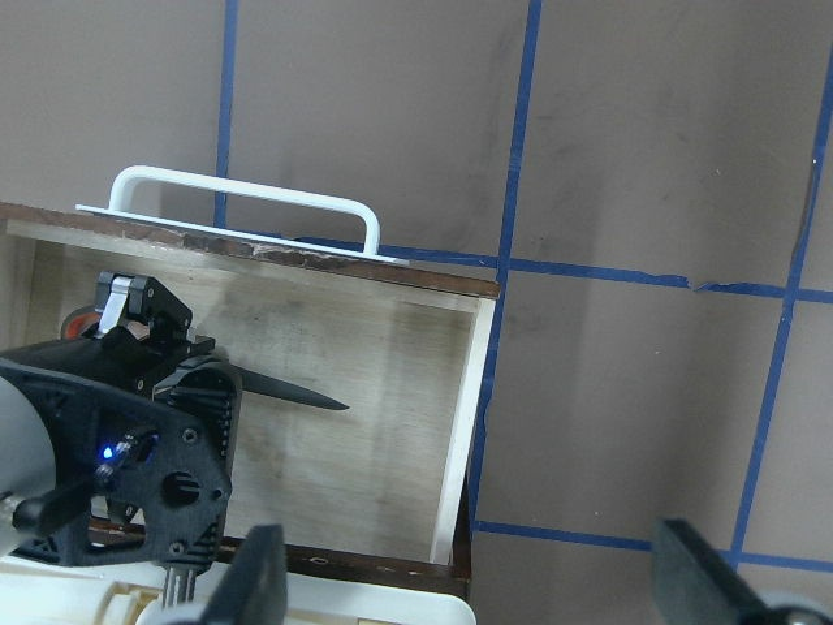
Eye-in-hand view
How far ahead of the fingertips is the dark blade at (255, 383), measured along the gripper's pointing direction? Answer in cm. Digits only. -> 24
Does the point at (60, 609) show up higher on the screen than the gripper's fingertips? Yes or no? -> no
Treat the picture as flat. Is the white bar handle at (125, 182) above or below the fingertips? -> above
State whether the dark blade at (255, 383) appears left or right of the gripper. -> left
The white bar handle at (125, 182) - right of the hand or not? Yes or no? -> no
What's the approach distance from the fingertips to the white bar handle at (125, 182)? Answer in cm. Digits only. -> 22
